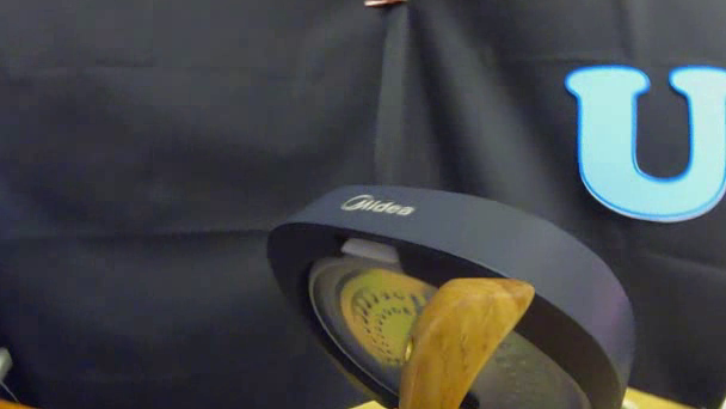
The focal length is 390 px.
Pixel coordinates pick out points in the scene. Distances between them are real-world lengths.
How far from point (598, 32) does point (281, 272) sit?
678 mm

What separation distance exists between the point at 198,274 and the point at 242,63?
0.610 m

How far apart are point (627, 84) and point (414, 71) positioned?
510 millimetres

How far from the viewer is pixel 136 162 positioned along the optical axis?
0.792m

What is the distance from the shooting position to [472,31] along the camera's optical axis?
29.99 inches

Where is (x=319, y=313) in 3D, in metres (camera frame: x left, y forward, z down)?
(0.034, 0.269, 0.089)

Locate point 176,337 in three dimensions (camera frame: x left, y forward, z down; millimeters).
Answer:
(515, 882, 381)

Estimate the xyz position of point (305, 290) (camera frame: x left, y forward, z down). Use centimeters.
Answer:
(3.9, 24.6, 6.3)

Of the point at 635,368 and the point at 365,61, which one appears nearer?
the point at 635,368

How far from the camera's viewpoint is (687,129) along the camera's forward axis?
45.2 cm

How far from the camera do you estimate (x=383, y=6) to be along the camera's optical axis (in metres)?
0.948

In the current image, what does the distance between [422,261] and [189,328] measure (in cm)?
97.3

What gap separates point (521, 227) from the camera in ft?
0.438

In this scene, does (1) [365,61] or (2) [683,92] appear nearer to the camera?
(2) [683,92]

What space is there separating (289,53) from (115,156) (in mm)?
532

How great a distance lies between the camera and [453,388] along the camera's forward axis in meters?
0.095

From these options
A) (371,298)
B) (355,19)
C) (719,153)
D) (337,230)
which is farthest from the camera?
(355,19)

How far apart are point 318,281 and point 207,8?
91.7 cm

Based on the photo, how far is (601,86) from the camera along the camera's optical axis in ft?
1.790

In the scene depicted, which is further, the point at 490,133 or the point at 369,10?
the point at 369,10

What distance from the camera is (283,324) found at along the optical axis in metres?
1.050

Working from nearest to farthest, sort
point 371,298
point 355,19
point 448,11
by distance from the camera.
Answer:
point 371,298, point 448,11, point 355,19

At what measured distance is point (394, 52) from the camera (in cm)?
91.9
